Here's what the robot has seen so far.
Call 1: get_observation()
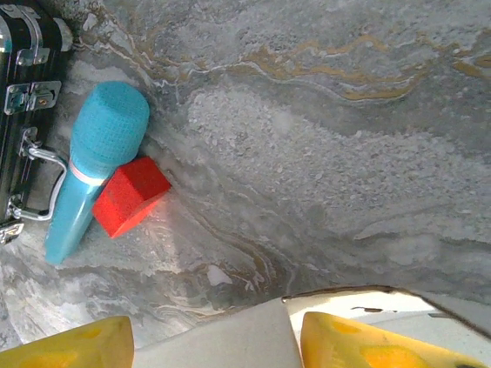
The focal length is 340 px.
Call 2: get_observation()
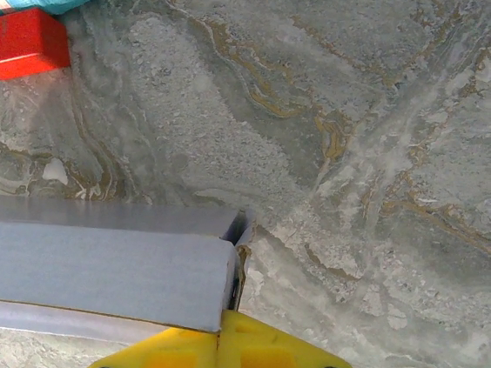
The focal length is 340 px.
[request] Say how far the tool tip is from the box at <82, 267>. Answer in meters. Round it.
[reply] 0.04 metres
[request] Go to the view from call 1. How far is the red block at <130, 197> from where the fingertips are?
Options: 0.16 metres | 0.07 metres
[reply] 0.16 metres
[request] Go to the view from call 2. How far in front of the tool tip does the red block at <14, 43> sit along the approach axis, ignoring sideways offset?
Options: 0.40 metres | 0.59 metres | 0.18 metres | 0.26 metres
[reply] 0.18 metres
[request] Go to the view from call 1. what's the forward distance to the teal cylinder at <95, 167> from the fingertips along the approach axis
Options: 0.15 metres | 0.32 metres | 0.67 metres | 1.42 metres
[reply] 0.15 metres
